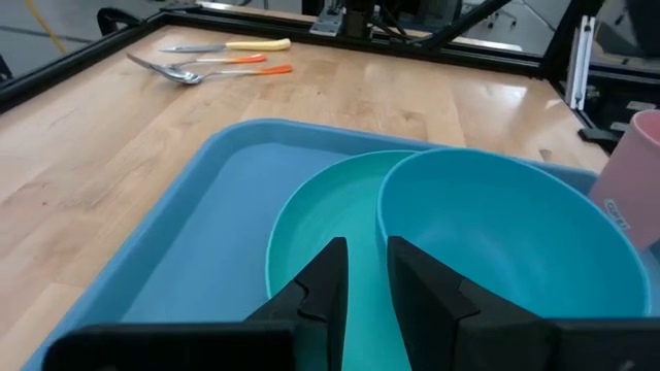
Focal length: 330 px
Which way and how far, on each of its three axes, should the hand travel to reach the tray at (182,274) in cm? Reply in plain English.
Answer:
The fingertips need to go 12.0 cm left, 8.5 cm down and 10.8 cm forward.
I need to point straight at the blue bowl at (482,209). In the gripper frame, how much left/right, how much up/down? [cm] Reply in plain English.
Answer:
The alignment correction needed for the blue bowl at (482,209) in the gripper frame is 10.5 cm right and 4.8 cm down.
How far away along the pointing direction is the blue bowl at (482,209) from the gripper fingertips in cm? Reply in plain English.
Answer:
14.0 cm in the pointing direction.
